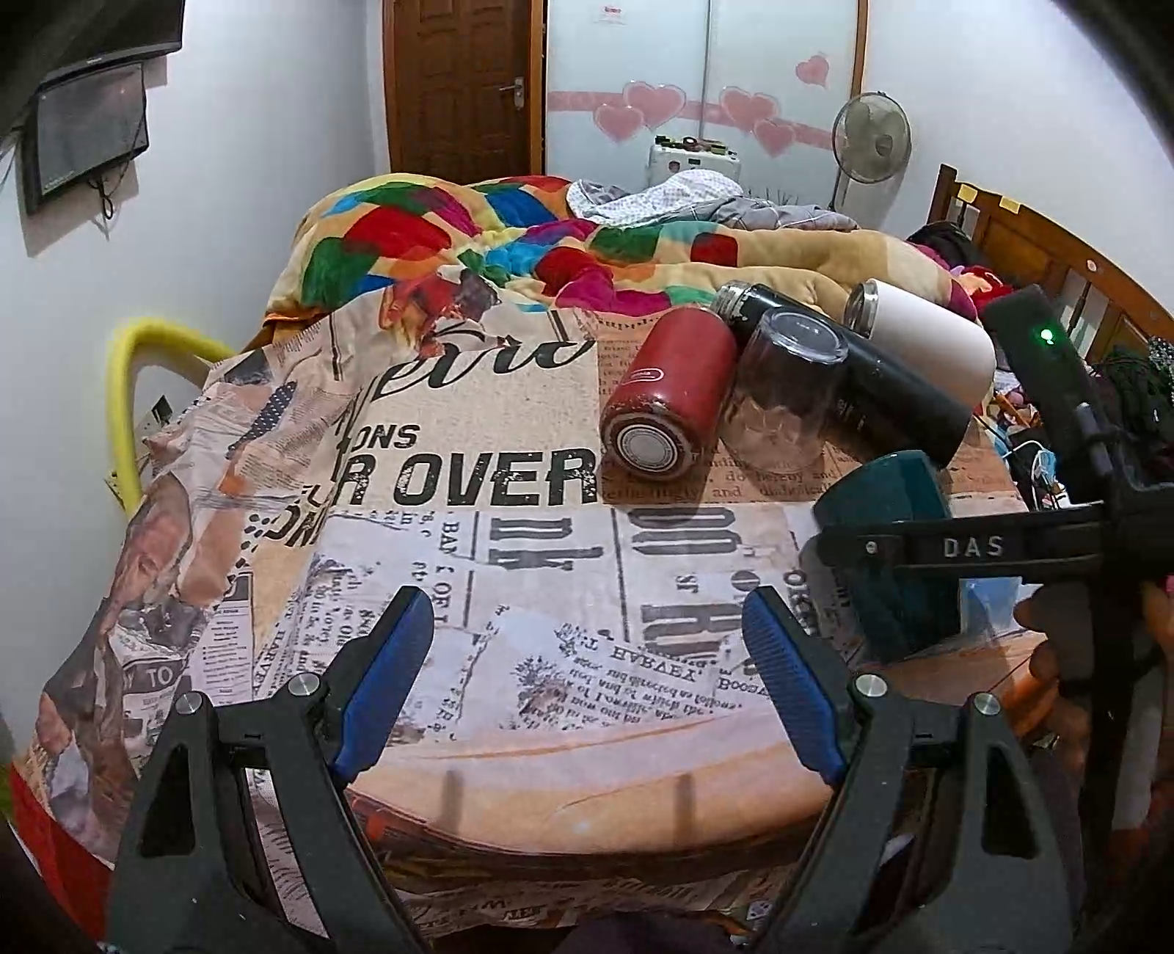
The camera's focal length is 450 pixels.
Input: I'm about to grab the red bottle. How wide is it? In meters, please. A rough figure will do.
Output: 0.05 m
